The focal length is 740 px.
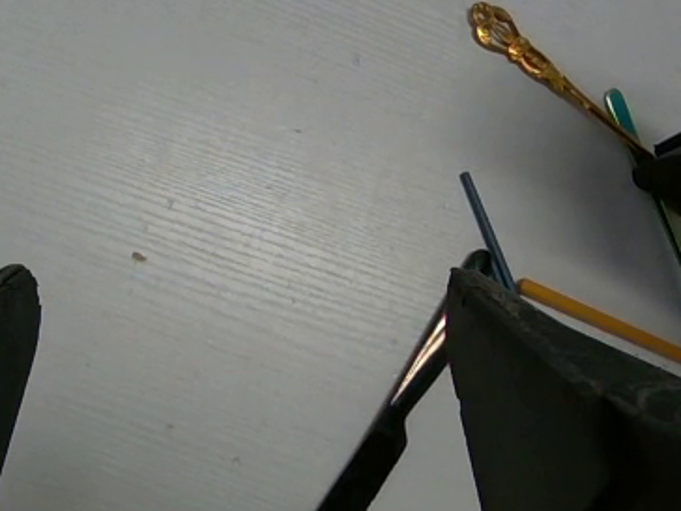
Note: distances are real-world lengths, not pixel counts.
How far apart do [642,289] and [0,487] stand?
0.335 meters

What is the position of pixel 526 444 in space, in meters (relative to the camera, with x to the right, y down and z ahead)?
(0.025, 0.026, 0.107)

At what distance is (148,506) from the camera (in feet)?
1.086

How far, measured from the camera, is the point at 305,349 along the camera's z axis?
0.359 metres

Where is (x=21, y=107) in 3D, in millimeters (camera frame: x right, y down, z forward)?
(-154, -71, 338)

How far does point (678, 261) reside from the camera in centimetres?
41.9

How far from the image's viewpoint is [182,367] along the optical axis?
0.343 m

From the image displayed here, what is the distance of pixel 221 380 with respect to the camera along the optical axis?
0.347m

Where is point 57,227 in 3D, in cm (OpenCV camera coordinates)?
(-13.4, -1.3, 33.6)

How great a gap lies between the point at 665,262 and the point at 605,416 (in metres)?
0.365

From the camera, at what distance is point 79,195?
0.340 metres

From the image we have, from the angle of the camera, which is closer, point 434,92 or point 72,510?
point 72,510

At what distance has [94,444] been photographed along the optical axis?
1.077 feet

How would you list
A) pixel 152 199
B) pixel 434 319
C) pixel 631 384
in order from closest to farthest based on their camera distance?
pixel 631 384
pixel 152 199
pixel 434 319

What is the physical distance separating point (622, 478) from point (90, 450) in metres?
0.293

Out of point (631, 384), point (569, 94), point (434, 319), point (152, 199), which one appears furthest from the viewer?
point (569, 94)

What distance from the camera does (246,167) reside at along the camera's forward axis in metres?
0.363

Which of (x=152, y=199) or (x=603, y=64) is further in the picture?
(x=603, y=64)

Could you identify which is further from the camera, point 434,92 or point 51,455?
point 434,92

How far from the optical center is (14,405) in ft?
0.439

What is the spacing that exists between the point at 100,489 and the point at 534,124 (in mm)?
288

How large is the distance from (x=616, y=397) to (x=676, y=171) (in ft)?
1.085
